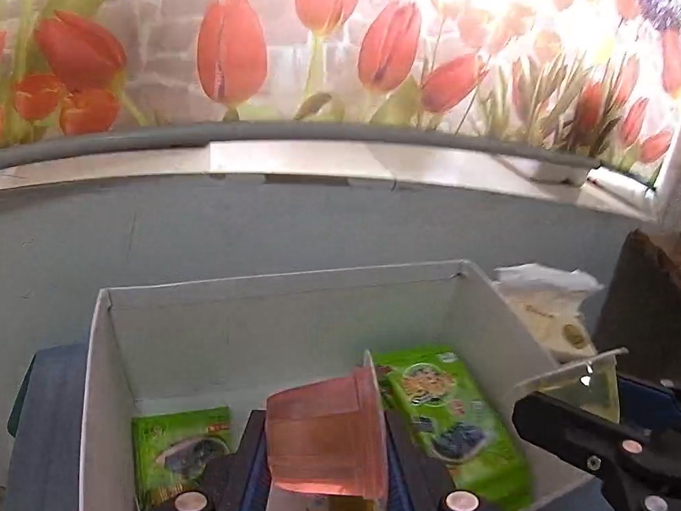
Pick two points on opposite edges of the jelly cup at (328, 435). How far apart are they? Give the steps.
Actual size: about 3.2 cm
Opposite edges: (266, 440), (385, 431)
Size in the image = sqrt((385 - 266)^2 + (440 - 431)^2) = 119 px
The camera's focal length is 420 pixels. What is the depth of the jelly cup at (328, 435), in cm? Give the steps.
Distance = focal length * actual size / size in the image = 420 * 3.2 / 119 = 11.3 cm
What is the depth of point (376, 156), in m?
0.477
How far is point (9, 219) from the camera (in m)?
0.341
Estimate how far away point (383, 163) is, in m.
0.465
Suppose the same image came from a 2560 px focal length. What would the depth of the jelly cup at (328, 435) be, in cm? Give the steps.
Distance = focal length * actual size / size in the image = 2560 * 3.2 / 119 = 68.8 cm
